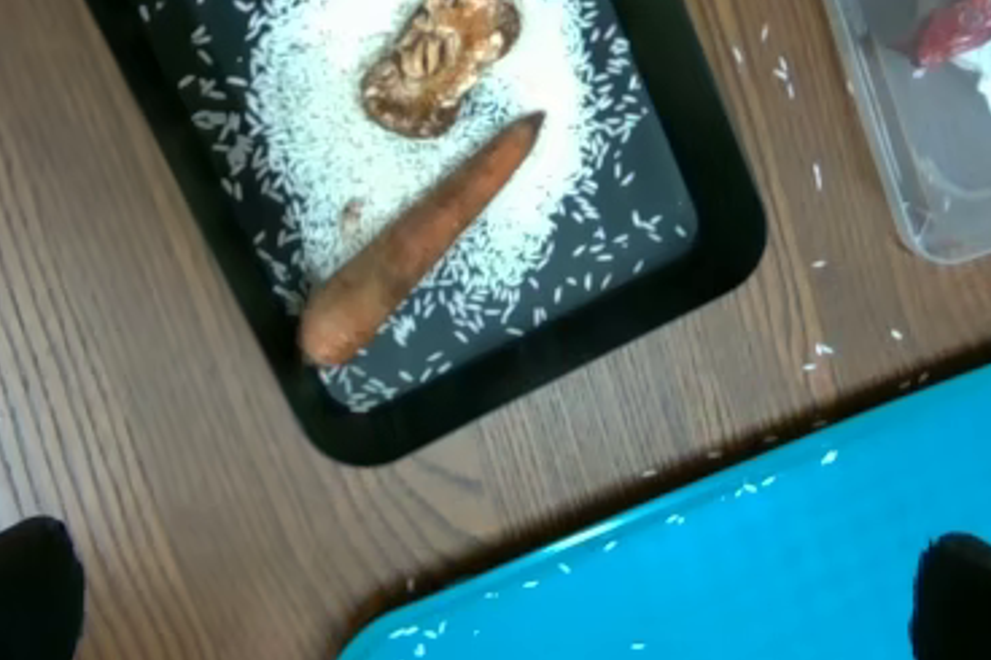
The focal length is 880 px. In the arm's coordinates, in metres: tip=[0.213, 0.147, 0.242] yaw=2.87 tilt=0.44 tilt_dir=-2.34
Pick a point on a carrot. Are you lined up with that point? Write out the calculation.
Carrot: at (370, 286)
Where the gripper would land: (361, 306)
Gap right in the picture ≈ 0.003 m
Gap up in the picture ≈ 0.007 m
Picture right, in the arm's axes = (cos(yaw), sin(yaw)) = (cos(2.87), sin(2.87)) = (-0.963, 0.268)
Picture up, in the arm's axes = (-sin(yaw), cos(yaw)) = (-0.268, -0.963)
Move = gap right × picture right + gap up × picture up = 0.003 × (-0.963, 0.268) + 0.007 × (-0.268, -0.963) = (-0.005, -0.006) m
Target = tip + move = (0.213, 0.147) + (-0.005, -0.006) = (0.208, 0.141) m
Distance to move = √((-0.005)² + (-0.006)²) = 0.008 m
Lined up (within 0.02 m)? 0.008 < 0.02, so yes
